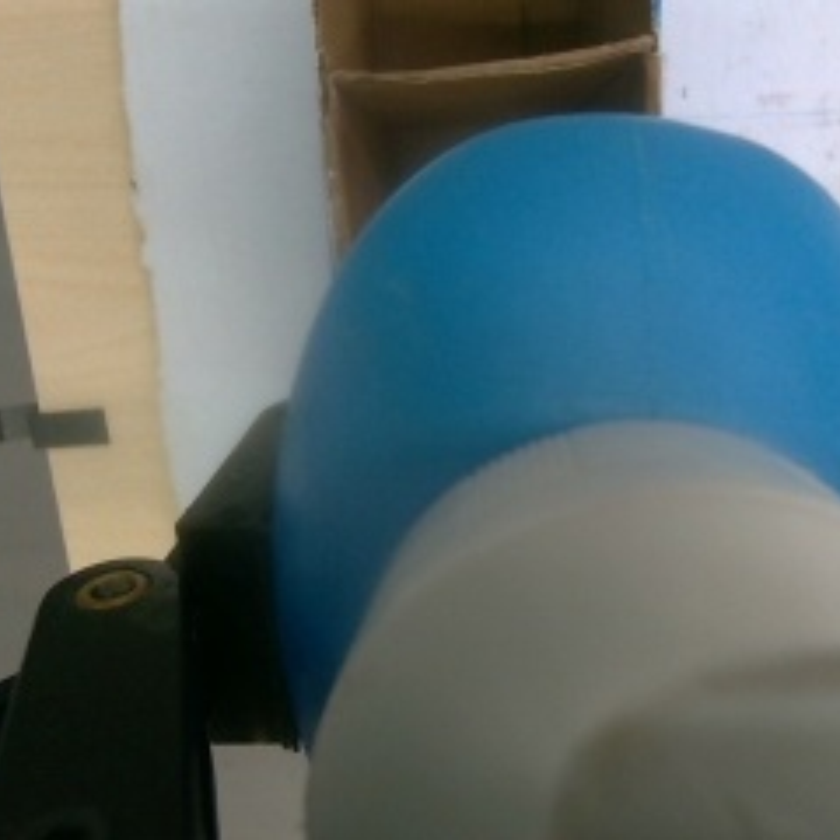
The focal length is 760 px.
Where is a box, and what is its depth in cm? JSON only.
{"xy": [481, 89], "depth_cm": 24.6}
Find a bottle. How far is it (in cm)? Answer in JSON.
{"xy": [621, 351], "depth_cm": 7.9}
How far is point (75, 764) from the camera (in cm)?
6.3
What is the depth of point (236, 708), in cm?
9.5
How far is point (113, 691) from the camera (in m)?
0.071
